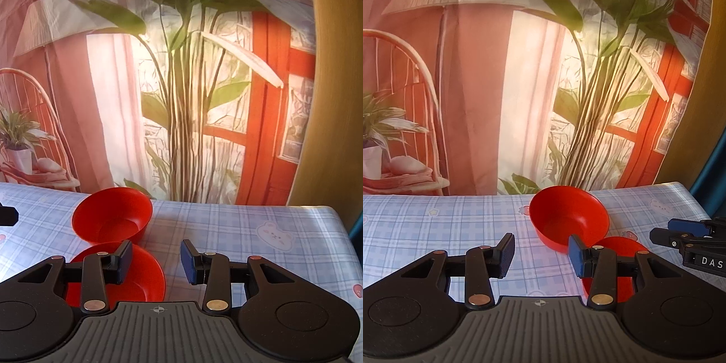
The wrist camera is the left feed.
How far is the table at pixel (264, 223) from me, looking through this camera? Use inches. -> 12.8 inches.
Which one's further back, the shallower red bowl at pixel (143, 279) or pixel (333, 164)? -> Pixel (333, 164).
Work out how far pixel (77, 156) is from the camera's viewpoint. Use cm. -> 46.3 centimeters.
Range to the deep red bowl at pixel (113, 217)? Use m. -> 0.325 meters.
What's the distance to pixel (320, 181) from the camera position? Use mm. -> 392 millimeters.
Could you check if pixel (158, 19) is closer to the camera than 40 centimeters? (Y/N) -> Y.
